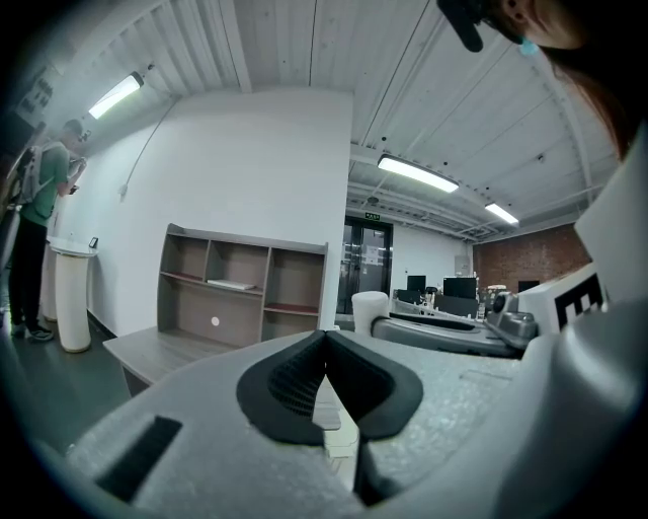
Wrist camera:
What is the distance between the camera and pixel (249, 315)? No need to be exact.
The z-distance from the camera to pixel (249, 315) is 0.7m.
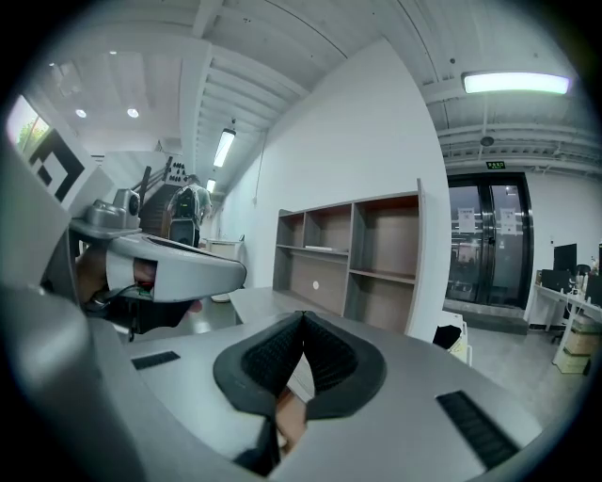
What is the distance between the camera and pixel (210, 182)? No need to be exact.
The z-distance from the camera to pixel (210, 182) is 3.0m.
